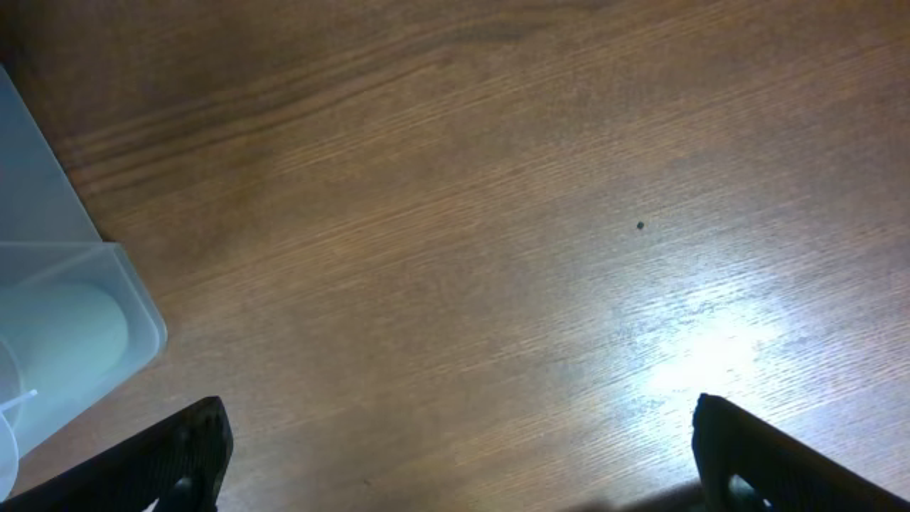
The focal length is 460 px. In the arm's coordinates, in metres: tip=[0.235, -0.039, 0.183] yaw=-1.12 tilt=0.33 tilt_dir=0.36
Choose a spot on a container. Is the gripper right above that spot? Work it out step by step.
Container: at (83, 333)
Going straight down, the gripper lands at: (443, 278)
Error right in the picture ≈ -0.208 m
Error up in the picture ≈ -0.028 m
Picture right, in the arm's axes = (cos(yaw), sin(yaw)) = (cos(-1.12), sin(-1.12)) = (0.436, -0.900)
Picture up, in the arm's axes = (-sin(yaw), cos(yaw)) = (0.900, 0.436)
Move = error right · picture right + error up · picture up = -0.208 · (0.436, -0.900) + (-0.028) · (0.900, 0.436) = (-0.116, 0.175) m
Goal = tip + move = (0.235, -0.039) + (-0.116, 0.175) = (0.119, 0.136) m
Length of the move = √((-0.116)² + 0.175²) = 0.210 m
Lined up (within 0.02 m)? 0.210 ≥ 0.02, so no
